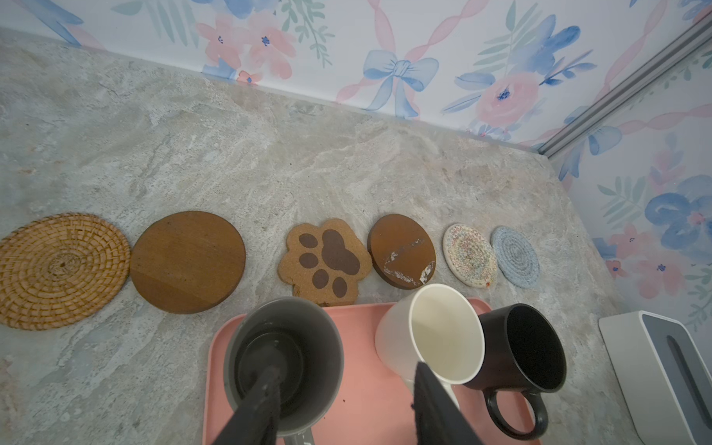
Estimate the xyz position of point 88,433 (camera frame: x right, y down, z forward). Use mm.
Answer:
(-213, 157, 195)

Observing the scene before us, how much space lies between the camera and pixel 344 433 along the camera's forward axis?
25.9 cm

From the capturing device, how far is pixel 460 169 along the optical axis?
1.715 feet

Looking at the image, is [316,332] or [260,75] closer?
[316,332]

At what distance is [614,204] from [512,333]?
53.6 cm

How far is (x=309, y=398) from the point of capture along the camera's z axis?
20.8 centimetres

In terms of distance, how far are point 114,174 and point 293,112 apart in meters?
0.254

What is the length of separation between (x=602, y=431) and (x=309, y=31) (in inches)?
26.86

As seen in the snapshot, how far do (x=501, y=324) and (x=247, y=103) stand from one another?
0.440m

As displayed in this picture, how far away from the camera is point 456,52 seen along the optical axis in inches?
18.83

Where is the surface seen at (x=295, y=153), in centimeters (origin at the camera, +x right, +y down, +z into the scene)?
(-9.4, -9.8, 39.6)

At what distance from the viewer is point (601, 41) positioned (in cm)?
50.9

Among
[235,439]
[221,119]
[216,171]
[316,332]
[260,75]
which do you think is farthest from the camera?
[260,75]

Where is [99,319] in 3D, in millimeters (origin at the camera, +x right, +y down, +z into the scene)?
(-236, 83, 228)

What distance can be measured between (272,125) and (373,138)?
174 mm

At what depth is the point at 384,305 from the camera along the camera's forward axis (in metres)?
0.336

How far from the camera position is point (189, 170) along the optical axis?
32.2cm

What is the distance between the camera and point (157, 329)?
24.2 centimetres

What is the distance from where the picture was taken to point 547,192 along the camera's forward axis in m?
0.602

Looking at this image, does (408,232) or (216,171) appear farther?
(408,232)

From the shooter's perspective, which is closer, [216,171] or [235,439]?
[235,439]

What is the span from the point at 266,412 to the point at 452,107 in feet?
2.020

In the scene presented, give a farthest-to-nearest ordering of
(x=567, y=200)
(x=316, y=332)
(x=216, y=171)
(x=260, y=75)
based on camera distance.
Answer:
(x=567, y=200)
(x=260, y=75)
(x=216, y=171)
(x=316, y=332)
